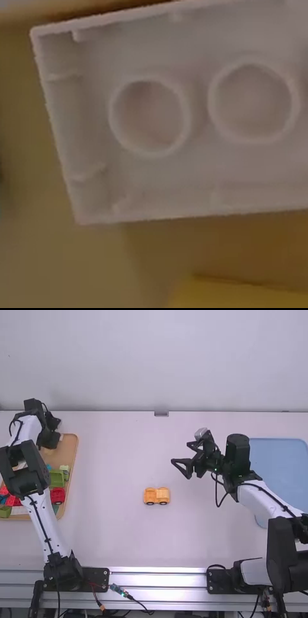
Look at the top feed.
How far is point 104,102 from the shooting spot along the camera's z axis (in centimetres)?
8.8

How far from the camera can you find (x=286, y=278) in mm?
97

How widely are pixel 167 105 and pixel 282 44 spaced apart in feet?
0.063

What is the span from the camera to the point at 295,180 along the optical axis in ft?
0.266

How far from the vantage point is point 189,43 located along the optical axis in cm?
8.1

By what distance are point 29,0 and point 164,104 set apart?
0.115 feet

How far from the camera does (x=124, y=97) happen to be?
0.284 feet

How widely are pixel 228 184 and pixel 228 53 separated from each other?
20 millimetres

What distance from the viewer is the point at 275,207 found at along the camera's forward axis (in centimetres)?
8.1

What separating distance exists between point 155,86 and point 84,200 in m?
0.022

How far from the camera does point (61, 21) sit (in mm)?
93

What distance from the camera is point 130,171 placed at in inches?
3.53

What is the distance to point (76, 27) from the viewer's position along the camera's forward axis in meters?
0.085

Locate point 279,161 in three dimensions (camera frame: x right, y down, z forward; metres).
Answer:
(0.018, 0.001, 0.081)

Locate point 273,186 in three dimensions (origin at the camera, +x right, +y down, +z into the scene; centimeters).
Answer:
(1.8, 0.5, 8.2)

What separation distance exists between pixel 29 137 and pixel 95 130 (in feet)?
0.075

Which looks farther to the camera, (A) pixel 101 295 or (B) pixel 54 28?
(A) pixel 101 295

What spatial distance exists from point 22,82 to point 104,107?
0.024 metres

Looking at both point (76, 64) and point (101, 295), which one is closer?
point (76, 64)

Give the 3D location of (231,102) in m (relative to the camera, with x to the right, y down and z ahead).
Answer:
(0.011, -0.007, 0.081)
